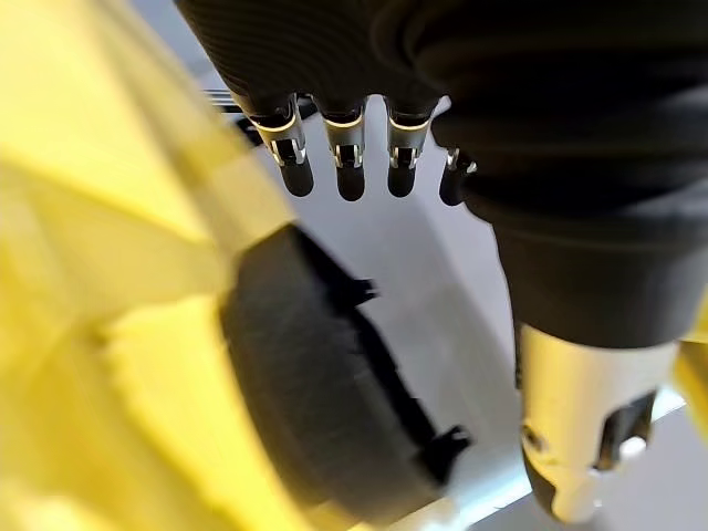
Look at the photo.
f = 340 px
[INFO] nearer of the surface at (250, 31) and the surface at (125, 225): The surface at (250, 31)
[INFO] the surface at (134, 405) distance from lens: 11.6 cm
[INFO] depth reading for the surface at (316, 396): 14.2 cm
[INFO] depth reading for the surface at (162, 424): 11.9 cm
